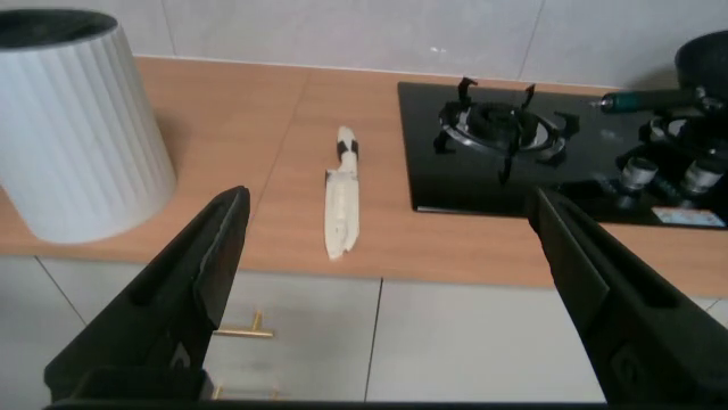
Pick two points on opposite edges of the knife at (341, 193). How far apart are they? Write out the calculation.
Physical span ≈ 4.2 cm
Opposite edges: (325, 193), (358, 193)
Span in pixels = 358 - 325 = 33 px
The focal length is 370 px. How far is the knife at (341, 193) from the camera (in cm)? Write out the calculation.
Distance from the camera = focal length × physical span / span in pixels = 370 × 4.2 / 33 = 47.1 cm
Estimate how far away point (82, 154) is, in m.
0.344
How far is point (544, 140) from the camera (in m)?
0.632
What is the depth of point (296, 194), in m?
0.486
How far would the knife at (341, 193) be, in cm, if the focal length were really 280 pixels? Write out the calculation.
Distance from the camera = focal length × physical span / span in pixels = 280 × 4.2 / 33 = 35.6 cm
